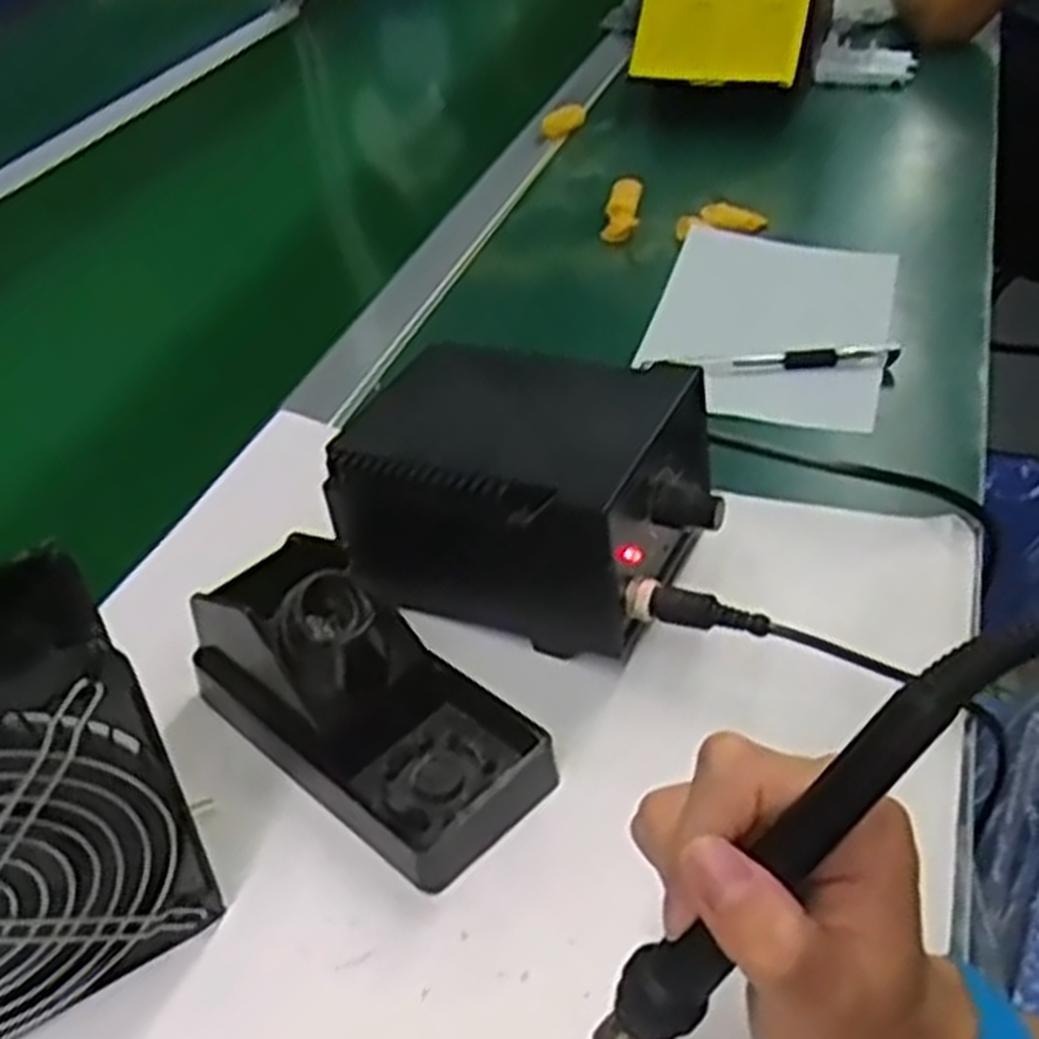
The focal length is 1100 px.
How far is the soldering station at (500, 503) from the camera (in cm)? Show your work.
Endpoints: (325, 500), (721, 500)
True span ≈ 18.2 cm
Span in pixels = 721 − 325 = 396 px
Depth = focal length × true span ÷ span in pixels = 1100 × 18.2 ÷ 396 = 50.6 cm
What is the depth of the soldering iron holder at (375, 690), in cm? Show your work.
Endpoints: (222, 583), (502, 836)
True span ≈ 15.1 cm
Span in pixels = √((502 − 222)² + (836 − 583)²) = 377 px
Depth = focal length × true span ÷ span in pixels = 1100 × 15.1 ÷ 377 = 44.1 cm
